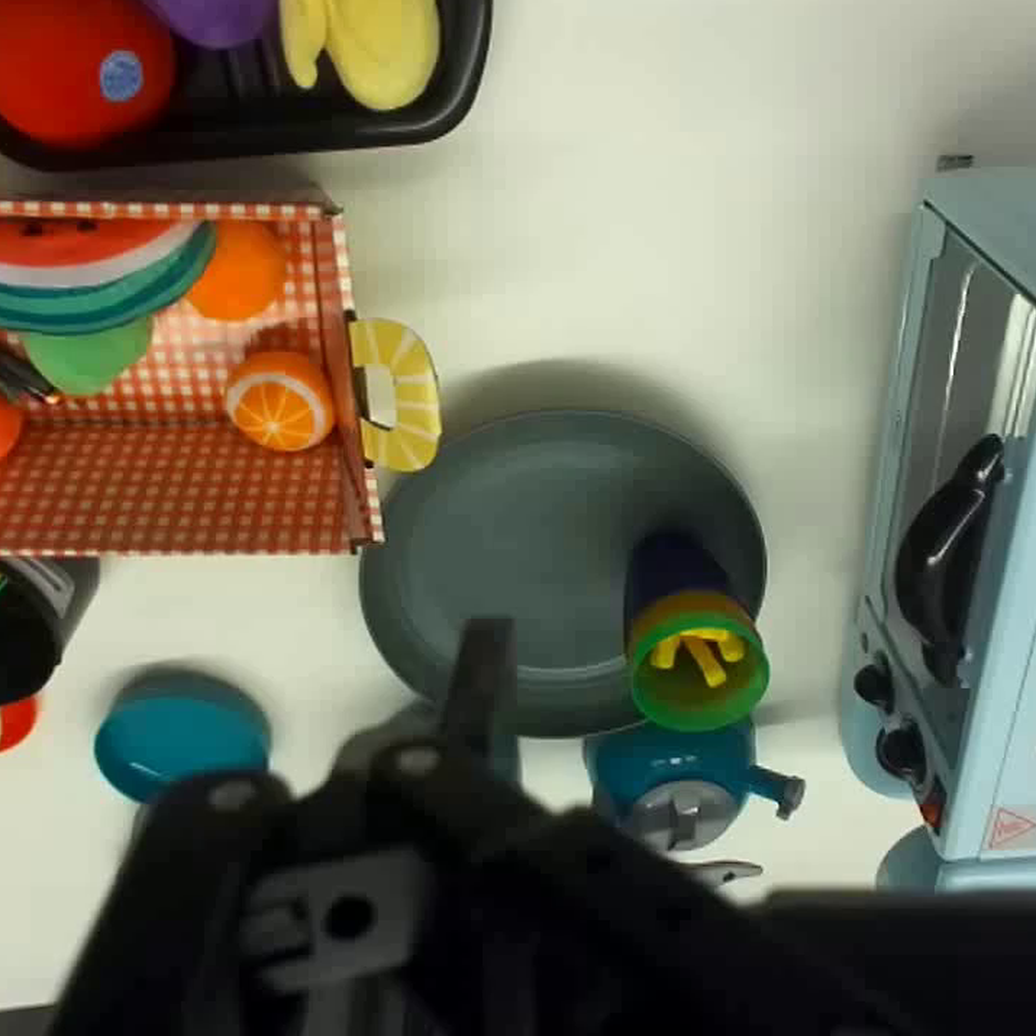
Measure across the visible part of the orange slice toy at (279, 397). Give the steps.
Real span ≈ 5.3 cm
Edge pixels: (279, 351), (279, 451)
Span in pixels = 451 - 351 = 100 px
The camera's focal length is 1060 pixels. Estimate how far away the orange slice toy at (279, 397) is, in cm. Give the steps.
Depth = focal length × real span / span in pixels = 1060 × 5.3 / 100 = 56.2 cm
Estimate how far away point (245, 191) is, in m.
0.534
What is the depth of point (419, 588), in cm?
65.9
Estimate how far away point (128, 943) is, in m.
0.089
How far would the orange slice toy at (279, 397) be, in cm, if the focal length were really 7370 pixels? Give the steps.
Depth = focal length × real span / span in pixels = 7370 × 5.3 / 100 = 390.6 cm
